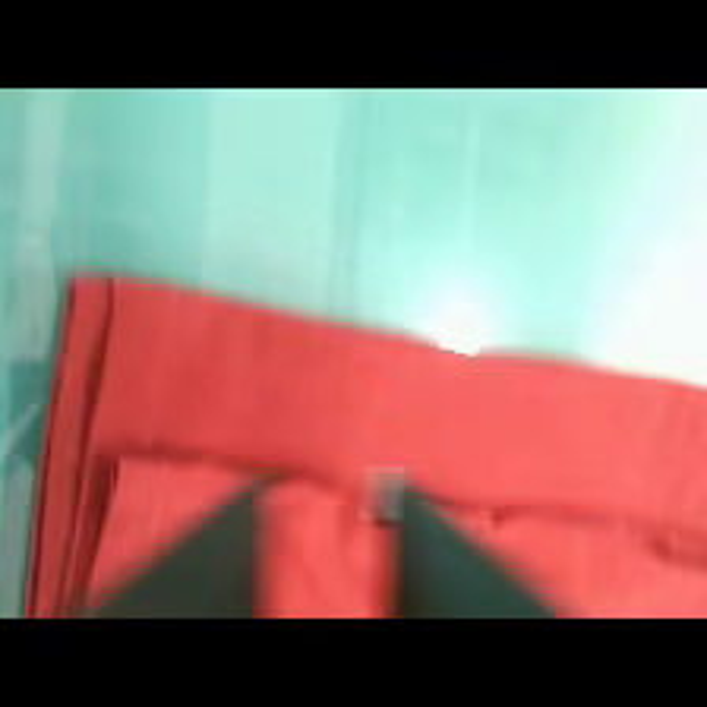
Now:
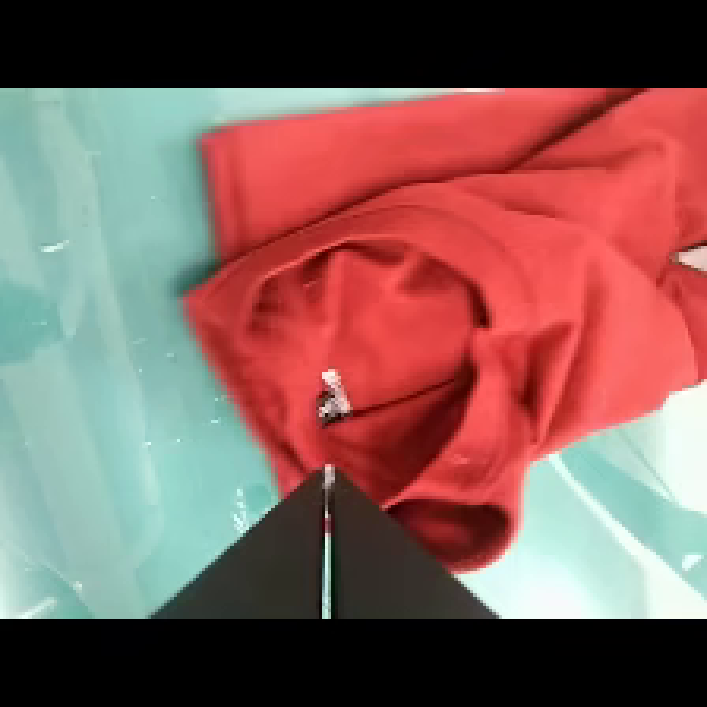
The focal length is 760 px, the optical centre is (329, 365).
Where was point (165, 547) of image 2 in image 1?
out of view
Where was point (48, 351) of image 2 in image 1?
out of view
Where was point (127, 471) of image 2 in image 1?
out of view
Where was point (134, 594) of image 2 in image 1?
out of view
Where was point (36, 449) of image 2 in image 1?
out of view
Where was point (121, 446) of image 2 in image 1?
out of view
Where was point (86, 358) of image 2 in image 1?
out of view
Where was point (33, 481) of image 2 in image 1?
out of view
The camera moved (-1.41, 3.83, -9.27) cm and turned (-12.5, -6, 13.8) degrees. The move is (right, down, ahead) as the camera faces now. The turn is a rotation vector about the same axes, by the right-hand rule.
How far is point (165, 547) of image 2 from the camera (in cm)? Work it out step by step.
Match in image 1: out of view, so can't triangulate
Depth ≈ 36.9 cm
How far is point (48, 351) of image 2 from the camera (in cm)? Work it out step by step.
Match in image 1: out of view, so can't triangulate
Depth ≈ 32.8 cm
